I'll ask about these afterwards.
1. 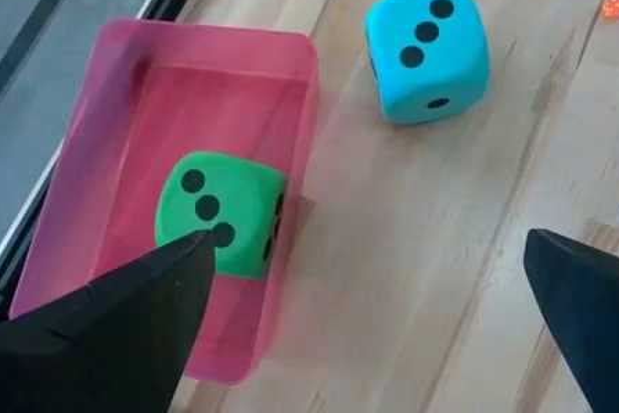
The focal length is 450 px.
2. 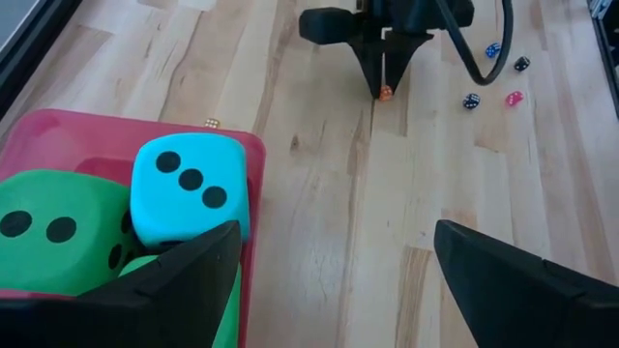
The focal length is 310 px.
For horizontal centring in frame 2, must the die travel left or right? Right.
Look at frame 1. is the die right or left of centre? Right.
